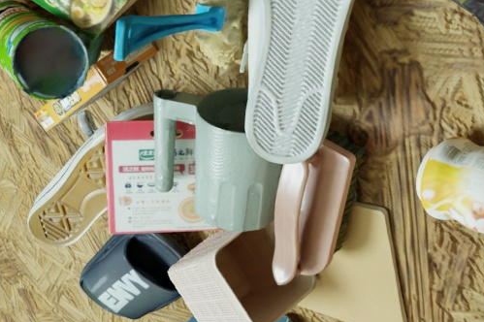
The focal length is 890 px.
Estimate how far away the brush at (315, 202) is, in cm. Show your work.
Edges: (325, 139), (290, 282)
Actual size across the view ≈ 12.7 cm
Size in the image = √((325 - 290)² + (282 - 139)²) = 147 px
Depth = focal length × actual size / size in the image = 890 × 12.7 / 147 = 76.9 cm
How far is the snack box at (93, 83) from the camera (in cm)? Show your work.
Edges: (43, 129), (152, 43)
Actual size across the view ≈ 14.2 cm
Size in the image = √((152 - 43)² + (129 - 43)²) = 139 px
Depth = focal length × actual size / size in the image = 890 × 14.2 / 139 = 90.9 cm
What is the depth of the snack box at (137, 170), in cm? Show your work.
Edges: (151, 119), (151, 232)
Actual size across the view ≈ 11.0 cm
Size in the image = 232 - 119 = 113 px
Depth = focal length × actual size / size in the image = 890 × 11.0 / 113 = 86.6 cm
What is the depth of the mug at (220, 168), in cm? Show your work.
Edges: (224, 88), (224, 230)
Actual size across the view ≈ 12.7 cm
Size in the image = 230 - 88 = 142 px
Depth = focal length × actual size / size in the image = 890 × 12.7 / 142 = 79.6 cm
